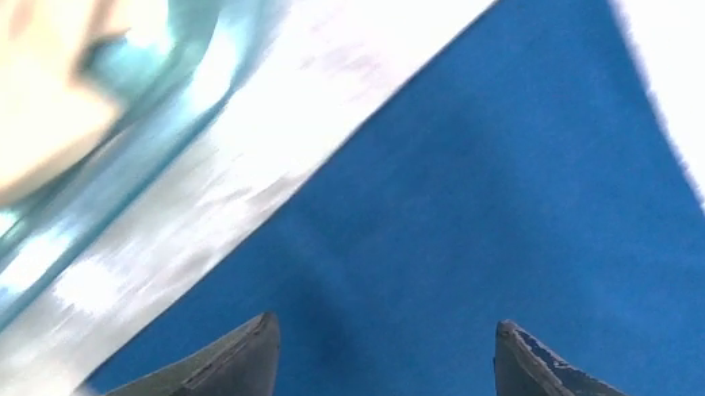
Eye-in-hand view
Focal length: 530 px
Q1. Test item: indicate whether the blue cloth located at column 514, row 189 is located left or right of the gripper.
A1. The blue cloth lies to the gripper's right.

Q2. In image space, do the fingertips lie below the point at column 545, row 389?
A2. No.

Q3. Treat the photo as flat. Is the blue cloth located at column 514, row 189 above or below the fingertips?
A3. In the photo, the blue cloth located at column 514, row 189 is above the fingertips.

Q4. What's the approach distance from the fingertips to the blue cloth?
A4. Projected onto the approach axis, the distance from the fingertips to the blue cloth comes to 5.3 in.

